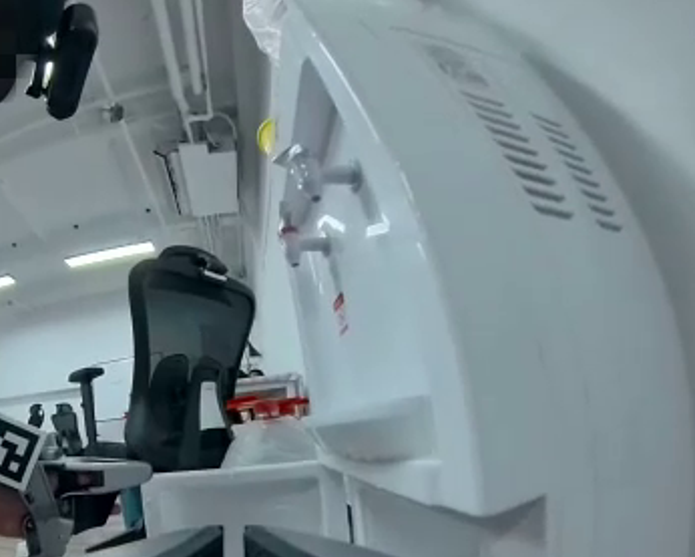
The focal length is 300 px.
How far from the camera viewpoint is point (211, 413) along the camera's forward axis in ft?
2.585

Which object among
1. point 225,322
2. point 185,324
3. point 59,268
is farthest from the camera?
point 59,268

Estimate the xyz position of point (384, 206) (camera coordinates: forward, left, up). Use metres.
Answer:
(0.184, -0.021, 0.041)

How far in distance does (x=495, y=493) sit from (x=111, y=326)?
522.5 cm

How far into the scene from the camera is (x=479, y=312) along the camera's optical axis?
0.472 feet

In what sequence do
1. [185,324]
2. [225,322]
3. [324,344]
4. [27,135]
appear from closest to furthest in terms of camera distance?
[324,344] < [185,324] < [225,322] < [27,135]

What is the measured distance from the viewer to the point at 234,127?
9.220 ft

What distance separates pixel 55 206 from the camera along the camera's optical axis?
8.818 ft

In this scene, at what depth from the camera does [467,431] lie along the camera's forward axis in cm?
12.1

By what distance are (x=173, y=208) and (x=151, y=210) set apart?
2.111 feet

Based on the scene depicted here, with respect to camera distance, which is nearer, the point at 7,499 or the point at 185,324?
the point at 7,499

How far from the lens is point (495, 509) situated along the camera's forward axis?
10.6 centimetres

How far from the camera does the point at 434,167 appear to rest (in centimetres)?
18.2

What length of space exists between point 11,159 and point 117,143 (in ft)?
3.781

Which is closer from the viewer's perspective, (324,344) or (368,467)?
(368,467)

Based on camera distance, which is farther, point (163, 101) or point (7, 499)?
point (163, 101)

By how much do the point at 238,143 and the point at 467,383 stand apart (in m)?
3.386

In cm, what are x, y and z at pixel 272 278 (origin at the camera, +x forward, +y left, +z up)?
(279.6, 67.4, 1.6)

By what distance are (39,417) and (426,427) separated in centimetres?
441.3

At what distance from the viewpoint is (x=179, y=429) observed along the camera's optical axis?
721 mm

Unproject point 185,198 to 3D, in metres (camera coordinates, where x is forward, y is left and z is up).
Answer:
(3.012, 1.624, 0.943)

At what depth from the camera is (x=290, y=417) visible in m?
0.673

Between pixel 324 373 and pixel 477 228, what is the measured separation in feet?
0.851
